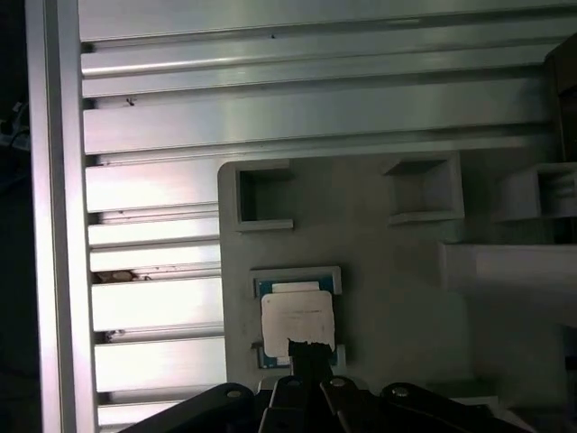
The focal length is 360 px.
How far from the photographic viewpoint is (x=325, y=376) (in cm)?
12.9

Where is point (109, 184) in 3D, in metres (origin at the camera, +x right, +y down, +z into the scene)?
(-0.120, -0.025, 0.240)

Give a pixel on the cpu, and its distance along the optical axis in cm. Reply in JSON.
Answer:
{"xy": [299, 317], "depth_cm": 21.4}

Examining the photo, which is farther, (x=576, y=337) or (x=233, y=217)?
(x=576, y=337)

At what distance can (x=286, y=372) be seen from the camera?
0.216 m

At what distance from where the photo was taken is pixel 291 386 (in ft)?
0.380

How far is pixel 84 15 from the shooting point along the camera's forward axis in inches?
9.67

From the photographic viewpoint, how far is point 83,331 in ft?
0.771

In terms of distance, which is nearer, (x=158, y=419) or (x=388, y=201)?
(x=158, y=419)

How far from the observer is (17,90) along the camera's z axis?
1.057m

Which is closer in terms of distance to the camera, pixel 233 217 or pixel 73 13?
pixel 233 217

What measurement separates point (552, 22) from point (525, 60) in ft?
0.108

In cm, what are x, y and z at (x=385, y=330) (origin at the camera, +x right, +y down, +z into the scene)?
(6.3, 7.0, 22.8)

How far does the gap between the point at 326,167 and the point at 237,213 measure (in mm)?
73

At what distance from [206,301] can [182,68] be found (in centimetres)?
16.0

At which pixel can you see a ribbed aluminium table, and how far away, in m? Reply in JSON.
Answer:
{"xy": [270, 108], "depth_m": 0.242}

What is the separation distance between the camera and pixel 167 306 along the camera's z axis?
23.6 cm

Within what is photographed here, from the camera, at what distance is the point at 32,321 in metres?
1.027

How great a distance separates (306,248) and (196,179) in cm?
8.7
